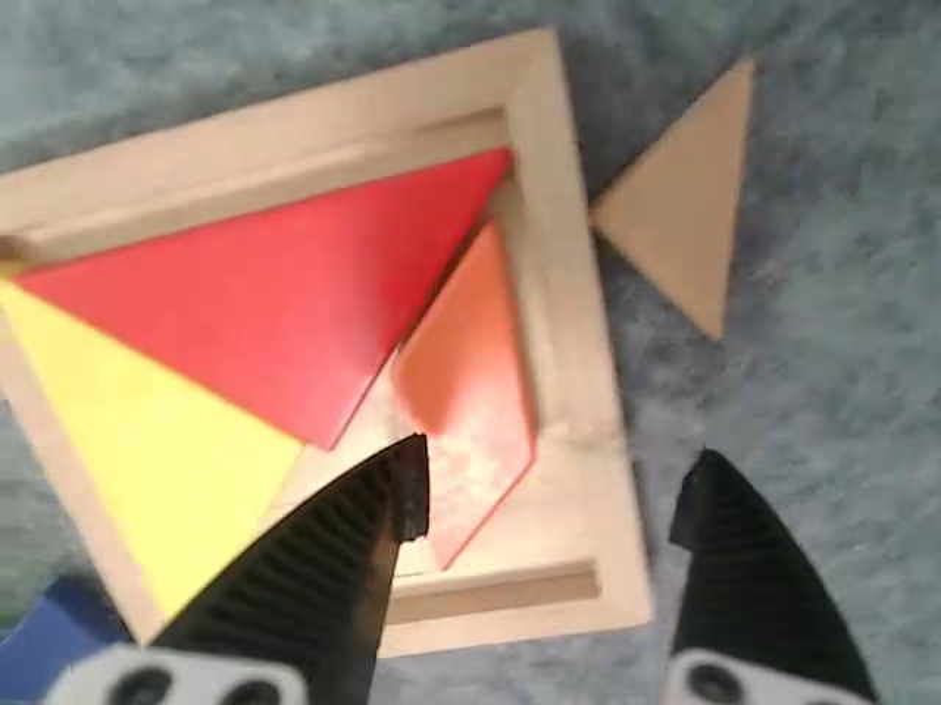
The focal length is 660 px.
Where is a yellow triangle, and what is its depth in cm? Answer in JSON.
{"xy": [160, 472], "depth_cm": 14.5}
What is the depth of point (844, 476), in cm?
13.9
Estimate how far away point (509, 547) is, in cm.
15.2
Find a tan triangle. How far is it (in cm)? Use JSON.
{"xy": [680, 212], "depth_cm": 11.7}
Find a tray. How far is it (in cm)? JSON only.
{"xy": [294, 125], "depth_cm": 11.3}
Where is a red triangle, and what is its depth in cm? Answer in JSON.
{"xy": [278, 317], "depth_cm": 12.7}
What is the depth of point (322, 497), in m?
0.11
